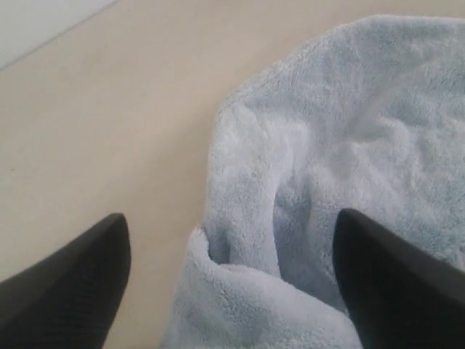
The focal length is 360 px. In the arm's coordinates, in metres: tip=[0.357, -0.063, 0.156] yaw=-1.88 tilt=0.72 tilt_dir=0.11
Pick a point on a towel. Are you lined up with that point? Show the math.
Towel: at (352, 123)
Spot straight below the gripper: (298, 260)
Offset right in the image ≈ 0.041 m
Offset up in the image ≈ 0.100 m
Image right, in the arm's axes = (cos(yaw), sin(yaw)) = (cos(-1.88), sin(-1.88)) = (-0.304, -0.953)
Image up, in the arm's axes = (-sin(yaw), cos(yaw)) = (0.953, -0.304)
Move = offset right × image right + offset up × image up = 0.041 × (-0.304, -0.953) + 0.100 × (0.953, -0.304) = (0.083, -0.069) m
New position = tip + move = (0.357, -0.063) + (0.083, -0.069) = (0.440, -0.132) m
Distance to move = √(0.083² + (-0.069)²) = 0.108 m
Lined up (within 0.02 m)? 0.108 ≥ 0.02, so no
